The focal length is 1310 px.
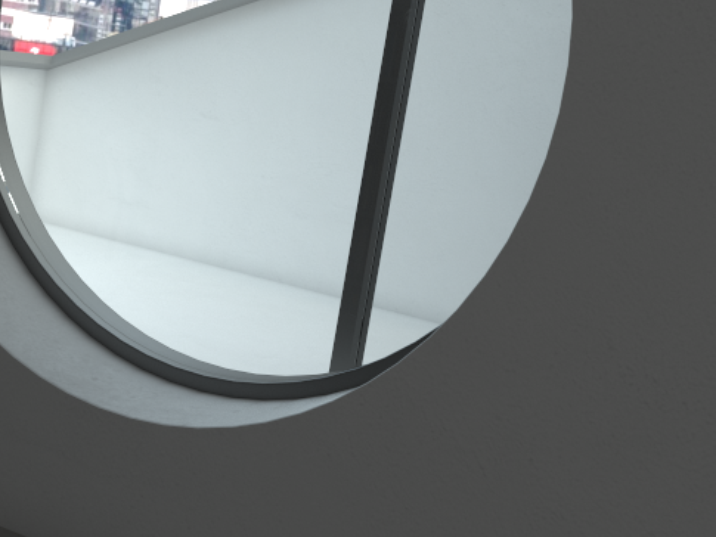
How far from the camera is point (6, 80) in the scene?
22.0 metres

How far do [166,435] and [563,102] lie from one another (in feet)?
3.11

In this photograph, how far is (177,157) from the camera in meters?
22.7

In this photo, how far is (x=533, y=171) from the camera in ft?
129

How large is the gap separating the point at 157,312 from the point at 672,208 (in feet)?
65.2

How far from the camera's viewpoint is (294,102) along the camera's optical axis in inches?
890

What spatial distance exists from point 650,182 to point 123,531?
1174 mm

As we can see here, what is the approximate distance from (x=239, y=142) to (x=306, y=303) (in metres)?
3.04

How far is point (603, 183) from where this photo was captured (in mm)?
2056

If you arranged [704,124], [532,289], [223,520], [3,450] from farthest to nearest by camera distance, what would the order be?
[3,450] > [223,520] > [532,289] > [704,124]

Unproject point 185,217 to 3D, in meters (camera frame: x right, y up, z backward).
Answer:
(-3.02, 0.89, -22.70)

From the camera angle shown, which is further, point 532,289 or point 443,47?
point 443,47

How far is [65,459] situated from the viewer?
2518mm

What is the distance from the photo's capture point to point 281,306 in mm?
22218

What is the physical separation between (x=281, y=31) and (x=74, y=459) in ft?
67.2

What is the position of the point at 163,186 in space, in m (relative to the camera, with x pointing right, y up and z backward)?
(-3.41, 1.43, -22.67)

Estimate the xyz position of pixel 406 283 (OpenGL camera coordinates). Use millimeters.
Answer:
(1432, -449, -39628)

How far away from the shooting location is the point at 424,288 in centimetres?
3957

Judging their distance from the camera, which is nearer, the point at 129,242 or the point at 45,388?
the point at 45,388

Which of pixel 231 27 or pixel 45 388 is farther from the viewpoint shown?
pixel 231 27

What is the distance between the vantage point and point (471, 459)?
2177 mm

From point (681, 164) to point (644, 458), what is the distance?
451mm

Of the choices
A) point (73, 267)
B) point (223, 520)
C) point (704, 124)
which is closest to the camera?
point (704, 124)
